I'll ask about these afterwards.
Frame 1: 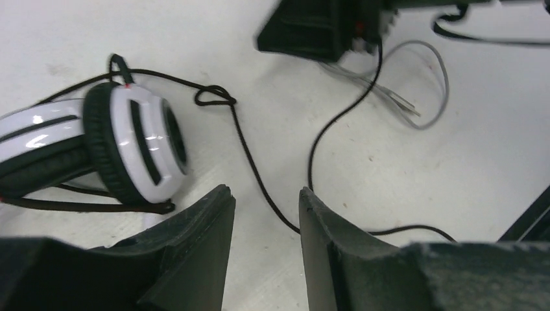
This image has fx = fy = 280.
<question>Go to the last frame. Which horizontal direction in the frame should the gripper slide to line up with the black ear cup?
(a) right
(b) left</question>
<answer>b</answer>
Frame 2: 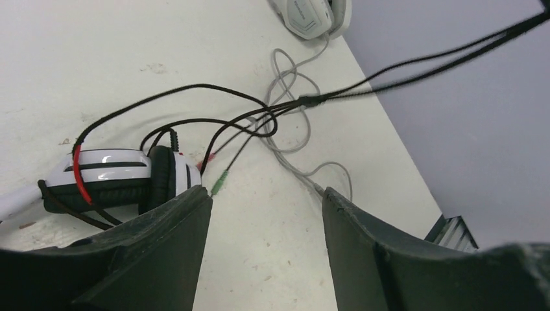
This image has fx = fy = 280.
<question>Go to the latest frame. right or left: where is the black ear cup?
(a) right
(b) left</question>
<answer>b</answer>
